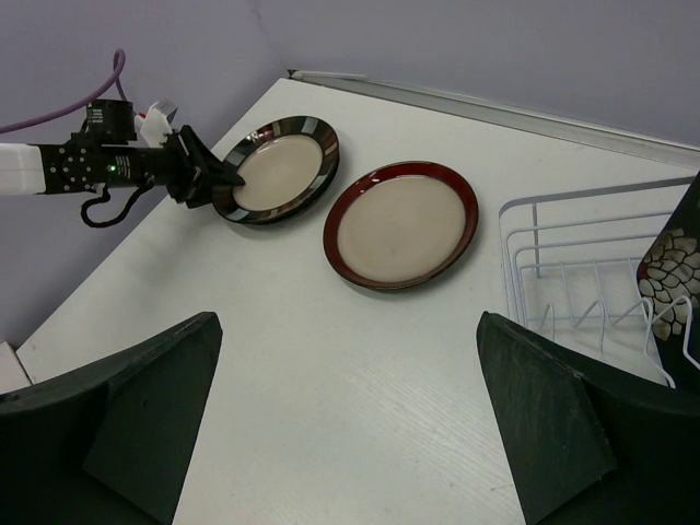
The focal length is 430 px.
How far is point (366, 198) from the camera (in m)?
0.602
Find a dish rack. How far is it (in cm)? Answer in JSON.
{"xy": [574, 246], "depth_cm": 46.8}
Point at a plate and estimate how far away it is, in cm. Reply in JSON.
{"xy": [399, 226], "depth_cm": 55.6}
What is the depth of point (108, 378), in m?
0.086
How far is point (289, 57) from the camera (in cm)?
87.9
